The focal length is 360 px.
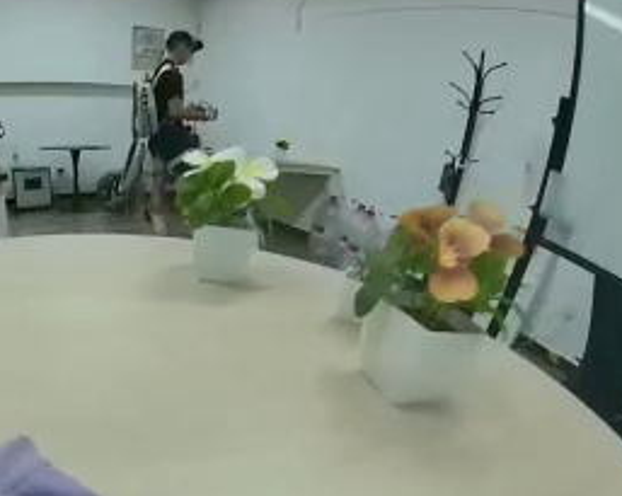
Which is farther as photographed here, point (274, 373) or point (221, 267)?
point (221, 267)

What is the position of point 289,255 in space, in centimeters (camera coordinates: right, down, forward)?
(-17.9, 5.8, 324.9)

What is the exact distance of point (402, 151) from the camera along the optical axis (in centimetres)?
309.1

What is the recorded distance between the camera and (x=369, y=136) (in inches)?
129.22

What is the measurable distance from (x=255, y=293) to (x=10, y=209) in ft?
14.03

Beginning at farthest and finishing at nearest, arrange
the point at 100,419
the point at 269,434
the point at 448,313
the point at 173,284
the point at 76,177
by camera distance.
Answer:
the point at 76,177 > the point at 173,284 > the point at 448,313 > the point at 269,434 > the point at 100,419

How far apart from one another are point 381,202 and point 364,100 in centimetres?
85.4

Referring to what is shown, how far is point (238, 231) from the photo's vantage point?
396 millimetres

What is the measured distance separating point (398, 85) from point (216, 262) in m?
3.08

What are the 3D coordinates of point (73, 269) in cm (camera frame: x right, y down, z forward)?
(-26.8, 1.5, 36.7)

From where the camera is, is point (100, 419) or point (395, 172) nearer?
point (100, 419)

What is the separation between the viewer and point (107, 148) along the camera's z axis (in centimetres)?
365.1

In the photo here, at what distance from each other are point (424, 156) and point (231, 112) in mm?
2385

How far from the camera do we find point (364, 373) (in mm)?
308

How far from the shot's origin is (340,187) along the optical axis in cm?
349.8

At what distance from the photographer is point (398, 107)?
3.10m

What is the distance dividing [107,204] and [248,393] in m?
4.12

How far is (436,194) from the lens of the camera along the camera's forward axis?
114.88 inches

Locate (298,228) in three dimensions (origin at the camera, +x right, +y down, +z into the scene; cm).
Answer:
(-11.6, -19.3, 385.1)

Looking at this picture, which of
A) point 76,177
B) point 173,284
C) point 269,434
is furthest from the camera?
point 76,177

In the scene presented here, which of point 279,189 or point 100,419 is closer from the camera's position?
point 100,419

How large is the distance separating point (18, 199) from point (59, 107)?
1233 mm

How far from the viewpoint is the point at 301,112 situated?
3.73 metres
